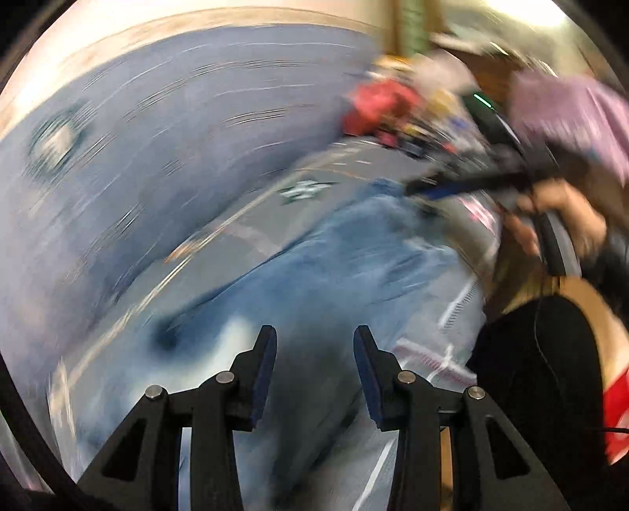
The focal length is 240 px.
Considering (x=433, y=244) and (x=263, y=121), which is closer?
(x=433, y=244)

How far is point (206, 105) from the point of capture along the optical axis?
386 mm

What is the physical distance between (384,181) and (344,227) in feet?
0.48

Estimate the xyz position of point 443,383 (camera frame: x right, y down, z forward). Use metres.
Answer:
(0.134, 0.118, 0.204)

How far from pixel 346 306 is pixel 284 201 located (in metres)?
0.25

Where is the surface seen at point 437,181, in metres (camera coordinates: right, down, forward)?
(0.124, -0.088, 0.207)

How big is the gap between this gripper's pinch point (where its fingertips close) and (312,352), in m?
0.11

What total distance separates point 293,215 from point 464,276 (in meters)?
0.28

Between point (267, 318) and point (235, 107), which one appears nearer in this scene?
point (267, 318)

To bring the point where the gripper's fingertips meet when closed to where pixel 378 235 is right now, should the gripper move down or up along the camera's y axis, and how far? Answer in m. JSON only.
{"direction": "up", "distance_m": 0.081}

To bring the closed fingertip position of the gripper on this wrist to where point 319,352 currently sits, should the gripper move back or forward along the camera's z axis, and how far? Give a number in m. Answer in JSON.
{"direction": "forward", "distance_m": 0.100}

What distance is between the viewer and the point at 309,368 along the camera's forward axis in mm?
219

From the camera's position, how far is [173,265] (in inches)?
14.44

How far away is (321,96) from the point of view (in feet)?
1.97

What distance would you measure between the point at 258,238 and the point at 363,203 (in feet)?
0.57

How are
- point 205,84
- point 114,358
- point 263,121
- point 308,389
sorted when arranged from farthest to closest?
point 263,121
point 205,84
point 114,358
point 308,389

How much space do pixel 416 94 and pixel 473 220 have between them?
497 millimetres

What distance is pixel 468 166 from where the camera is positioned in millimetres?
176

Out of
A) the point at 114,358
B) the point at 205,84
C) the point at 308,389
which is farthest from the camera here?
the point at 205,84

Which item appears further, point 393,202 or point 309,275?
point 393,202

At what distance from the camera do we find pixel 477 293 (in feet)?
0.91

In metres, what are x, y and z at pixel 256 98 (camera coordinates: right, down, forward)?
(-0.137, -0.409, 0.462)

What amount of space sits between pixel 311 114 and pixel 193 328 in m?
0.63

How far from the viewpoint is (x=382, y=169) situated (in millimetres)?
468

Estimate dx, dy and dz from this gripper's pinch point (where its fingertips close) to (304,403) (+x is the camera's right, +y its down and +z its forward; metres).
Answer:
(-0.008, 0.086, 0.065)

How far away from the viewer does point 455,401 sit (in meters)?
0.06

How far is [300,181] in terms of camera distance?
1.545 feet
